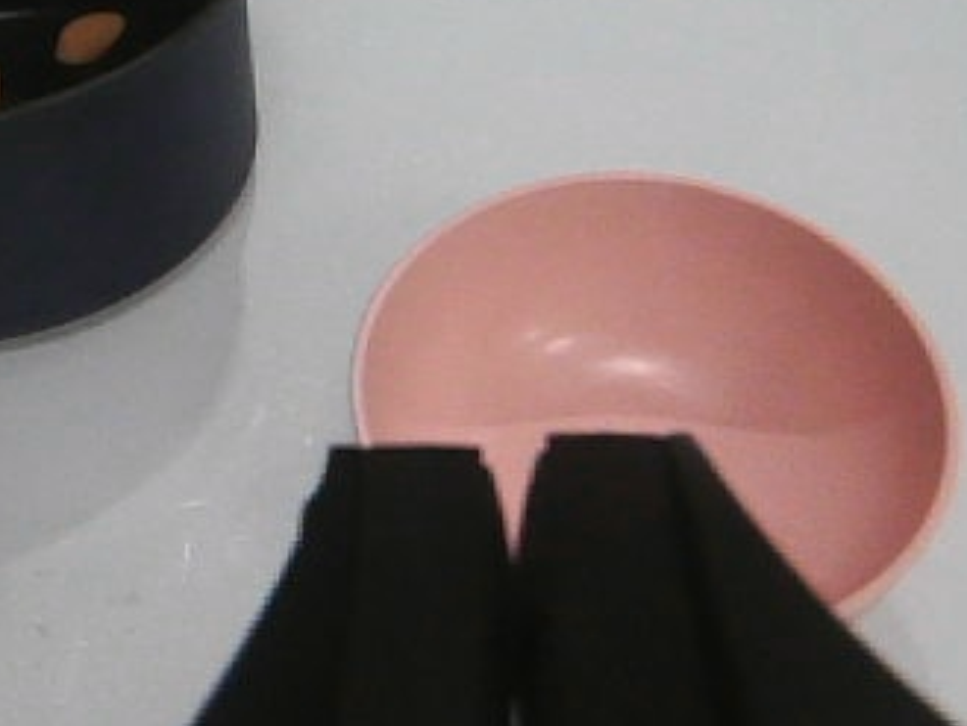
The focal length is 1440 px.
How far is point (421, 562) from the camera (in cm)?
9.2
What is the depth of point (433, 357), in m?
0.362
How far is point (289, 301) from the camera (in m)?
0.416
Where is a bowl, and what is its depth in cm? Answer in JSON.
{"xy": [609, 301], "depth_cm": 39.0}
